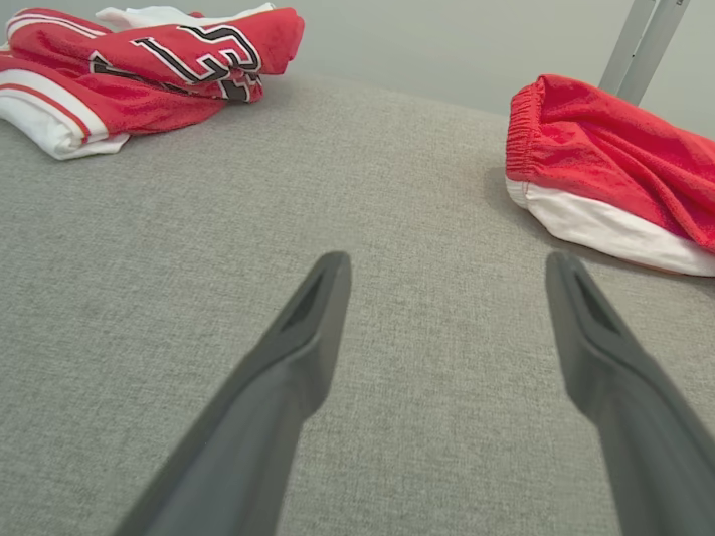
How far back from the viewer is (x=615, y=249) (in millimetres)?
269

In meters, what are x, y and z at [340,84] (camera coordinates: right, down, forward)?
(-0.015, -0.169, 0.450)

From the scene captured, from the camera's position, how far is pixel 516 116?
289mm

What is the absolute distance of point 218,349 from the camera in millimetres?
217

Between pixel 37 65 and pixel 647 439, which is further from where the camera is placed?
pixel 37 65

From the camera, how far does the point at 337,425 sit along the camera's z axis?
0.651 feet

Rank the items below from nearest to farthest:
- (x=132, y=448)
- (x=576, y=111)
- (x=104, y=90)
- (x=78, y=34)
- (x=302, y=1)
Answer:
(x=132, y=448), (x=576, y=111), (x=104, y=90), (x=78, y=34), (x=302, y=1)

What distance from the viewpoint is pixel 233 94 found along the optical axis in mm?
366

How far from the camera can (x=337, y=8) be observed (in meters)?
0.693

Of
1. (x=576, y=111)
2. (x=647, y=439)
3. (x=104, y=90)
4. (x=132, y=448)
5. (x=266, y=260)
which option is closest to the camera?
(x=647, y=439)

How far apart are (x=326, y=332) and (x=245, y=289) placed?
0.522 feet

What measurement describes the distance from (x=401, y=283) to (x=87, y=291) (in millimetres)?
142

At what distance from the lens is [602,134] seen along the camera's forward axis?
0.944ft

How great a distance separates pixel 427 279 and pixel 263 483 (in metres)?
0.193

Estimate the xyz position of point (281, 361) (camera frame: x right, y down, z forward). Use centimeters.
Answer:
(-1.1, 1.4, 7.9)

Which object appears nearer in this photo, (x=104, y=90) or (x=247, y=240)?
(x=247, y=240)

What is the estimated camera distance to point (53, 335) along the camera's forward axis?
21.6cm

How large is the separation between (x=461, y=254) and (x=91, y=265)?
0.183 m

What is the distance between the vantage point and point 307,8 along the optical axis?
2.292 ft

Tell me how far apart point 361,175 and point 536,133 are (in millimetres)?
113

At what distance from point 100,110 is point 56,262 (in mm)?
108

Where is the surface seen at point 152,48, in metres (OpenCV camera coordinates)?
(-0.128, -0.138, 0.318)
